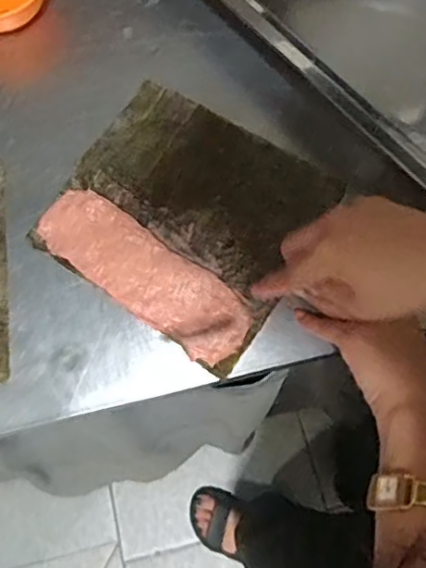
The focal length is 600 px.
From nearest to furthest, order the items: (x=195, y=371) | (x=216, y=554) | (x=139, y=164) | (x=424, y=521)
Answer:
(x=424, y=521) → (x=195, y=371) → (x=139, y=164) → (x=216, y=554)

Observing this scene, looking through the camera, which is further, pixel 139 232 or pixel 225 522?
pixel 225 522

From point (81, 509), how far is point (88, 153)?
92.1 centimetres

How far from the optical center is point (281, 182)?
0.495m

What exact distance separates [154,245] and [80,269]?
62 mm

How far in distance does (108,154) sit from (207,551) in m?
0.914

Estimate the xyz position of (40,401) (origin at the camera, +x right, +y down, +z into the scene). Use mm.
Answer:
(-128, 86, 455)

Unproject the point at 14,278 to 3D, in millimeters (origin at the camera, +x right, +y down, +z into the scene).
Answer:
(-158, -4, 479)

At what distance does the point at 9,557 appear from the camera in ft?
3.898

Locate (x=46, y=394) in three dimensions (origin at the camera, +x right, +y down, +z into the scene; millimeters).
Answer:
(-124, 81, 457)

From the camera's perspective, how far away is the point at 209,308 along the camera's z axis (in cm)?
46.4

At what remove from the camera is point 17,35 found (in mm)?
548

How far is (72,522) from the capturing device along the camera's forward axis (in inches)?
48.10

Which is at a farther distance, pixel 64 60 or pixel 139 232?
pixel 64 60

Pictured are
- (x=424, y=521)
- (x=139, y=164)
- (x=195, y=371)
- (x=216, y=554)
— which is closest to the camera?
(x=424, y=521)

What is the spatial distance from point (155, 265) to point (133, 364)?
0.253ft

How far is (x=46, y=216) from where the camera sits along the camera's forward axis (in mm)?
488

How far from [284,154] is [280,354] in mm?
164

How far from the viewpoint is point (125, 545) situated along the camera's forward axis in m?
1.215

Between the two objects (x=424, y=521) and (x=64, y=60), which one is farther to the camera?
(x=64, y=60)

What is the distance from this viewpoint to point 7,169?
0.507 m

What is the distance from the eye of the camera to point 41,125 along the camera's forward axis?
52.4cm

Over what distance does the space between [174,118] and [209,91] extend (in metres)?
0.042
